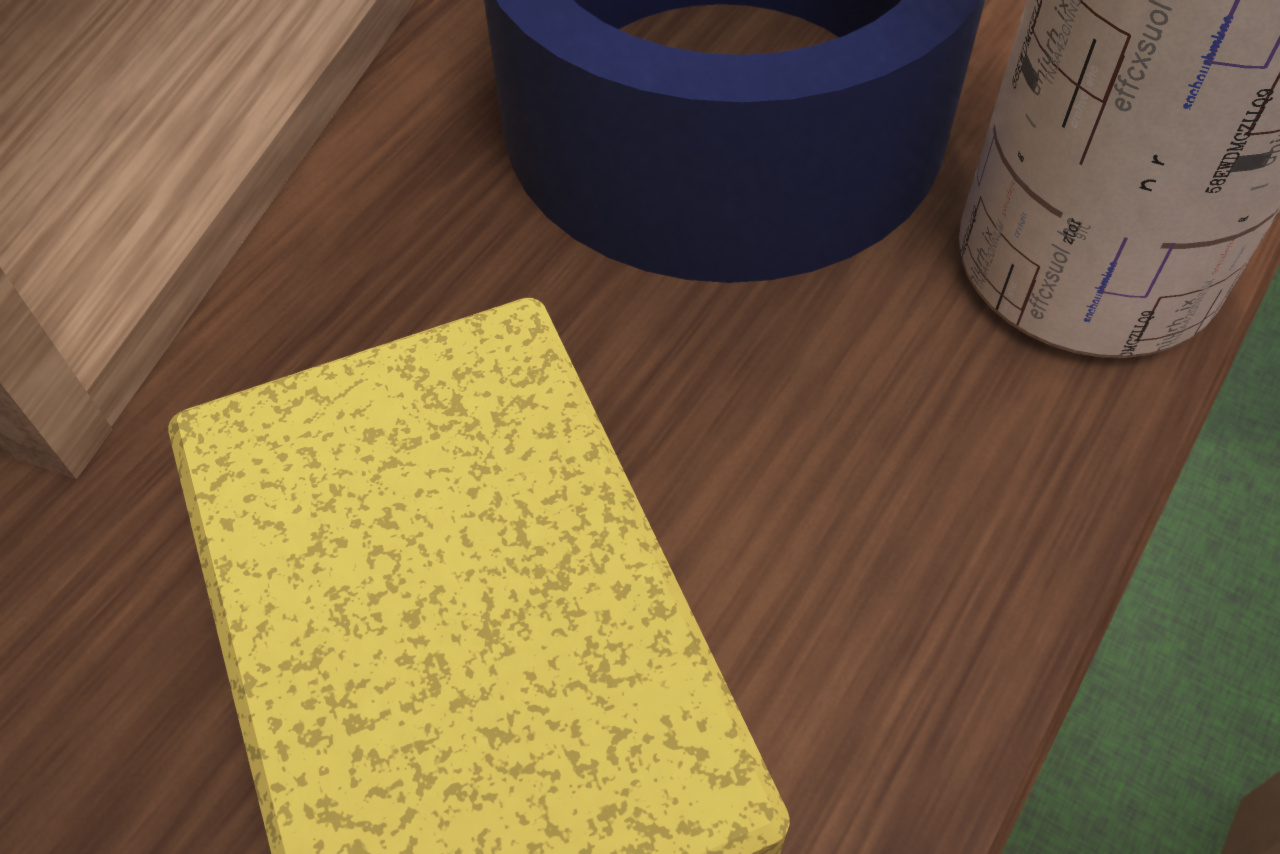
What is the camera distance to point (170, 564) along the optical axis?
0.216m

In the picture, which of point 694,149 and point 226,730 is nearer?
point 226,730

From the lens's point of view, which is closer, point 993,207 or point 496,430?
point 496,430

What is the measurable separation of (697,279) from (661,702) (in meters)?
0.112

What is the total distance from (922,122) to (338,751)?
0.512 feet

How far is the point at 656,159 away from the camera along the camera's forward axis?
0.224 meters

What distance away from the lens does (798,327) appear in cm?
24.3

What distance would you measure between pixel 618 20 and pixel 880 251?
3.55 inches

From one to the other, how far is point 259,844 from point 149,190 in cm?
13.4

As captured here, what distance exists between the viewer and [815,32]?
291 millimetres

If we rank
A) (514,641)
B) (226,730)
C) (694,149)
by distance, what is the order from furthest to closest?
(694,149), (226,730), (514,641)

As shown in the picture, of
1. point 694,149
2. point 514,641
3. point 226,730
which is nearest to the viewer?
point 514,641

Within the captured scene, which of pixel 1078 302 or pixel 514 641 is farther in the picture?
pixel 1078 302

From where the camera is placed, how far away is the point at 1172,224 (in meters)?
0.201

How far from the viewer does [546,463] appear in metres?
0.180

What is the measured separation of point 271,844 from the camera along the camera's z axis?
5.99 inches

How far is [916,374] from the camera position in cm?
23.6

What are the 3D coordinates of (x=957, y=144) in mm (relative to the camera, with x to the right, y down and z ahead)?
(70, -63, 270)

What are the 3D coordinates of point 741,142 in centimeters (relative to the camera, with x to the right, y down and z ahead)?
(1.8, -5.1, 21.7)

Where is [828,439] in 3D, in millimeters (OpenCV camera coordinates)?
(35, 2, 228)

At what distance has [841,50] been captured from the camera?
21.6 centimetres

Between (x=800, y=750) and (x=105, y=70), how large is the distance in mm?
208

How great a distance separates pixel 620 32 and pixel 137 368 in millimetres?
112
